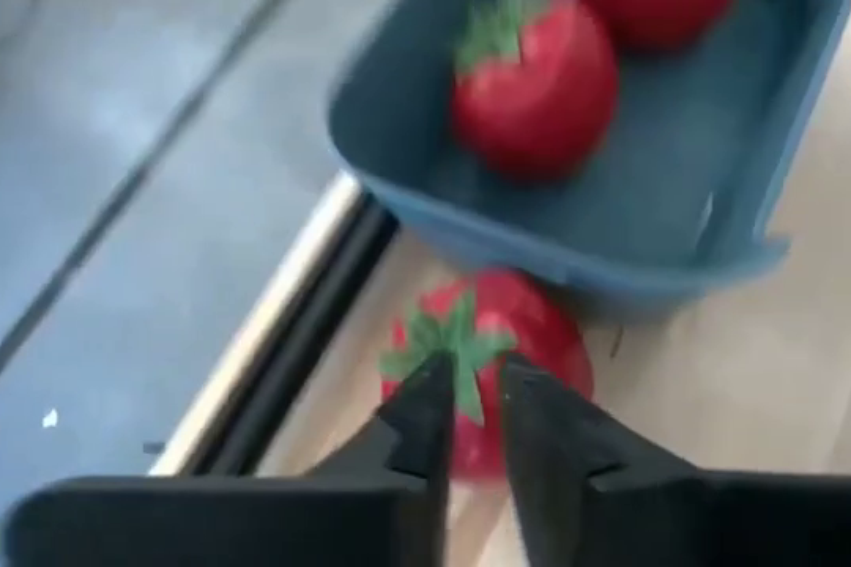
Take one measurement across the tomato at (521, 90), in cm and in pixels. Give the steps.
Actual size ≈ 6.1 cm
Edge pixels: (454, 88), (617, 93)
Size in pixels = √((617 - 454)² + (93 - 88)²) = 163 px
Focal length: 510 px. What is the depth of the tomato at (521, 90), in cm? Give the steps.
Distance = focal length × actual size / size in pixels = 510 × 6.1 / 163 = 19.1 cm
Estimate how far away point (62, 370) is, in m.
1.383
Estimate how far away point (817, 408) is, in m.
0.173
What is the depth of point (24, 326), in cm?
147.6
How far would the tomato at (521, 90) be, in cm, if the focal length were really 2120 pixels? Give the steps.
Distance = focal length × actual size / size in pixels = 2120 × 6.1 / 163 = 79.3 cm
